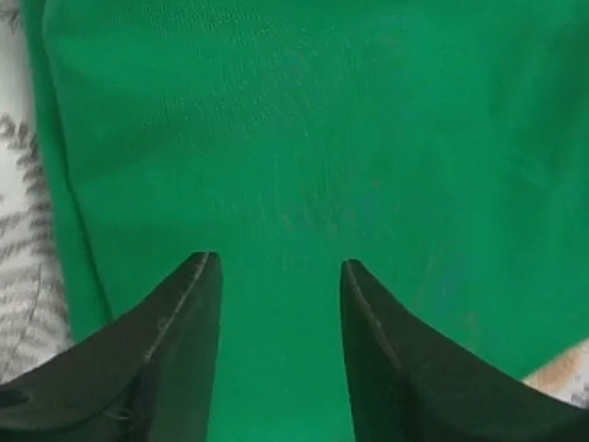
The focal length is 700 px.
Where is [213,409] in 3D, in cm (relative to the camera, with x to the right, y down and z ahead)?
(-2.3, 5.3, 19.9)

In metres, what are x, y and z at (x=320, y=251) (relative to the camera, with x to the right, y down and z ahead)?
(0.008, 0.009, 0.210)

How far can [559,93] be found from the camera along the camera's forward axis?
0.784 ft

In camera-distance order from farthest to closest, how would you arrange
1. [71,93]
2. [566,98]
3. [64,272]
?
[566,98]
[64,272]
[71,93]

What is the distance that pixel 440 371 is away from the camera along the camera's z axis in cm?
8.7

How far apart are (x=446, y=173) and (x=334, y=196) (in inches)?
1.59

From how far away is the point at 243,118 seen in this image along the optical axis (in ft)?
0.604

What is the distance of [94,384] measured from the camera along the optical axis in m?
0.081

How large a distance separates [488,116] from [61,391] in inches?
7.15

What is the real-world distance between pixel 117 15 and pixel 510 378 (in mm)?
117

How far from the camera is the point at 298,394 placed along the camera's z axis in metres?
0.214

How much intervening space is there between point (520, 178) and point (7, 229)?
0.540ft

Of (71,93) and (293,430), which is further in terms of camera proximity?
(293,430)

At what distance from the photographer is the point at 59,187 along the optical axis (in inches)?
6.89

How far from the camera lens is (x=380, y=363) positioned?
91mm

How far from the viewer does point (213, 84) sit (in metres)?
0.176

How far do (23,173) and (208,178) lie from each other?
0.161 ft

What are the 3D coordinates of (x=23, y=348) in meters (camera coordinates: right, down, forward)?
(-0.077, 0.036, 0.197)

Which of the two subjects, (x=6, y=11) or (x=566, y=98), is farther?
(x=566, y=98)

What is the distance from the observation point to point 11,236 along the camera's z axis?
186mm

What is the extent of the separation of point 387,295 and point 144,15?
0.088 m

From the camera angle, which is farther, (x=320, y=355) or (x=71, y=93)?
(x=320, y=355)

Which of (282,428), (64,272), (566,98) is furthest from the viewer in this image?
(566,98)
